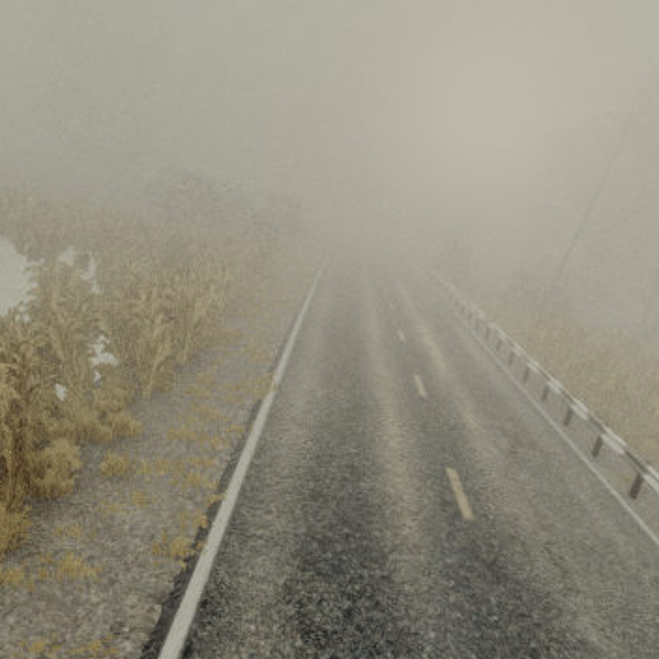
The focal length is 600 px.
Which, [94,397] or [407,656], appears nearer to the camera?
[407,656]

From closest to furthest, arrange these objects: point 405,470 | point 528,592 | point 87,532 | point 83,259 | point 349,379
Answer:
point 87,532 < point 528,592 < point 405,470 < point 349,379 < point 83,259

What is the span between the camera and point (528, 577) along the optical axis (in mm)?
8025

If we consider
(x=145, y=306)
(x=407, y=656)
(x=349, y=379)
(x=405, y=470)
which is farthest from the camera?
(x=349, y=379)

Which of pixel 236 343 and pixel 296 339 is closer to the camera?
pixel 236 343

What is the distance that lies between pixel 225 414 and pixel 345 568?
198 inches

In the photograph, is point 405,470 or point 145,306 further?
point 145,306

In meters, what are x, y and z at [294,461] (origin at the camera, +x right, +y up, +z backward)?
(-0.59, -2.23, -9.90)

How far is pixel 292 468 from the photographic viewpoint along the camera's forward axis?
31.6ft

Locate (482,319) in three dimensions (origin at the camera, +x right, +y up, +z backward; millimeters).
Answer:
(6679, 377, -26605)

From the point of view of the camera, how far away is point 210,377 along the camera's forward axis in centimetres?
1285

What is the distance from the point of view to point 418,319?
25.5m

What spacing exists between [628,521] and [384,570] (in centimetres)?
585

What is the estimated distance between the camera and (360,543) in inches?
310

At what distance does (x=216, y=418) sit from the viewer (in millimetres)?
11241

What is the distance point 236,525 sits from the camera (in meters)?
7.77
